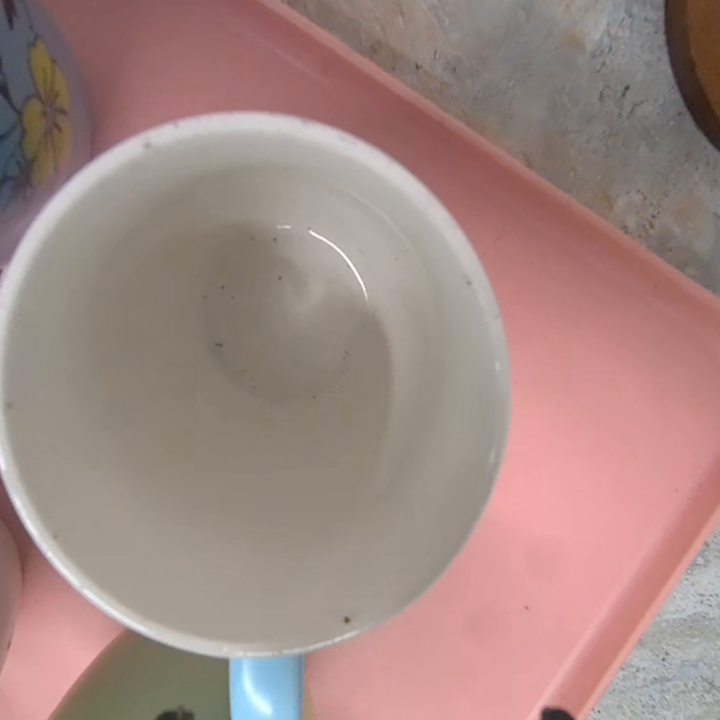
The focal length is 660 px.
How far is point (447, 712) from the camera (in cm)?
23.7
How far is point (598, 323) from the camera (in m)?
0.210
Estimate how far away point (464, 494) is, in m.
0.113
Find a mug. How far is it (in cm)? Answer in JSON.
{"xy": [288, 289], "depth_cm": 19.1}
